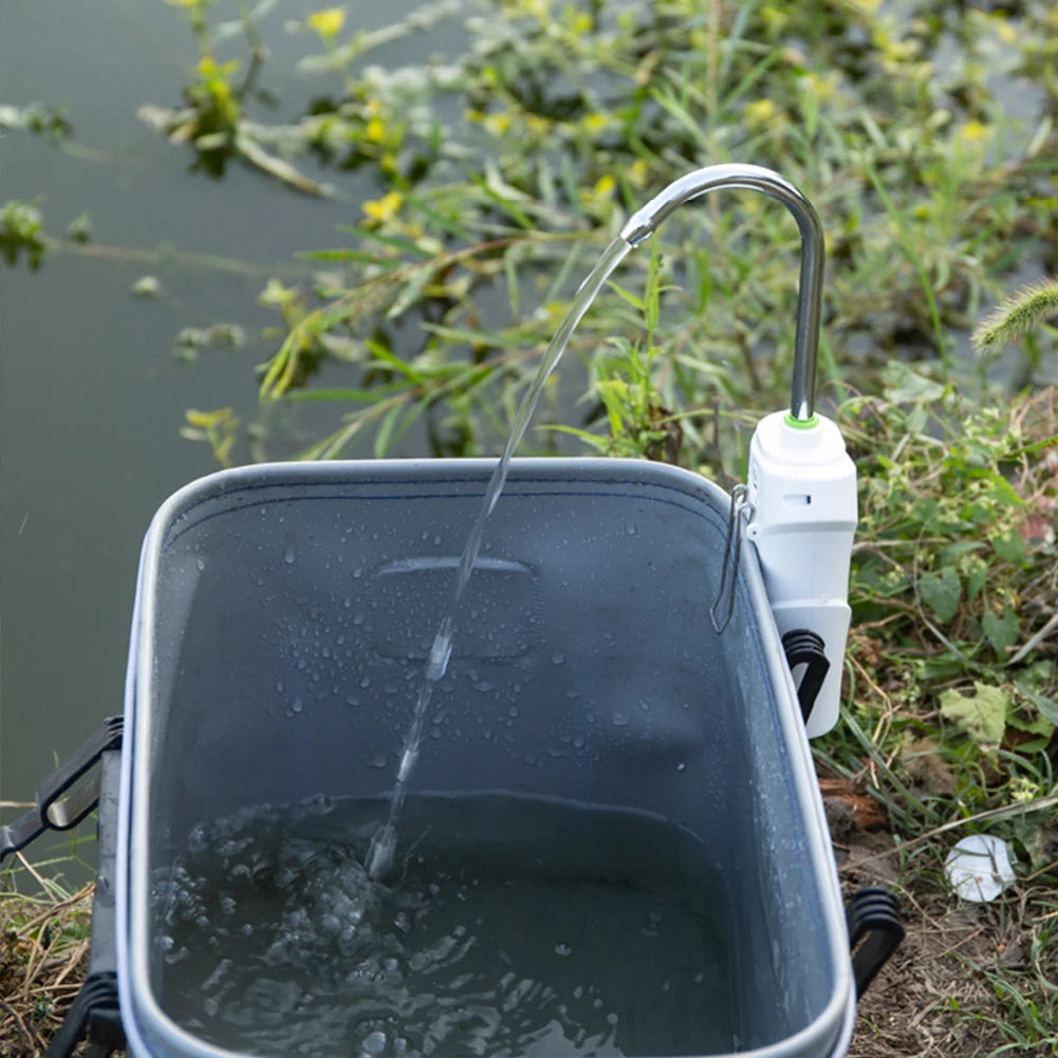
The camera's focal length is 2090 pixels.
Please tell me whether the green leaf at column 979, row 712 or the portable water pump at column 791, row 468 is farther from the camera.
the green leaf
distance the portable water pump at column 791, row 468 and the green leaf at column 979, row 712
around 30.6 centimeters
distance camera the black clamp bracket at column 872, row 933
around 88.6 centimeters
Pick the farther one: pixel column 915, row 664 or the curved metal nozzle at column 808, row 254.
pixel column 915, row 664
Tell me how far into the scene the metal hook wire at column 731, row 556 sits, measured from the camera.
around 100.7 centimeters
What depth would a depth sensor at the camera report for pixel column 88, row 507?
around 160.8 centimeters
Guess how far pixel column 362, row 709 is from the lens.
around 110.1 centimeters
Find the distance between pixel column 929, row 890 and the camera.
around 120.5 centimeters
